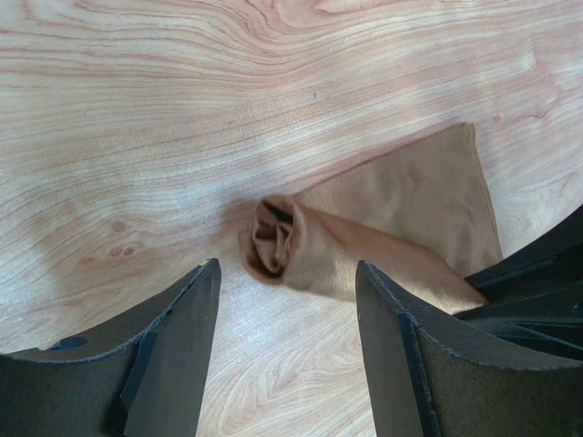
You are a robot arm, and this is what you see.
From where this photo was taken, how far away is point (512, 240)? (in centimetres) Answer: 30.8 cm.
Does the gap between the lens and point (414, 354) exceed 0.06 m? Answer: Yes.
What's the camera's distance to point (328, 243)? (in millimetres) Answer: 202 mm.
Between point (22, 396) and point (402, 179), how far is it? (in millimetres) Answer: 235 mm.
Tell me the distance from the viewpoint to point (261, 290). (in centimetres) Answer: 20.3 cm.
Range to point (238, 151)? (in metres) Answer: 0.196 m.
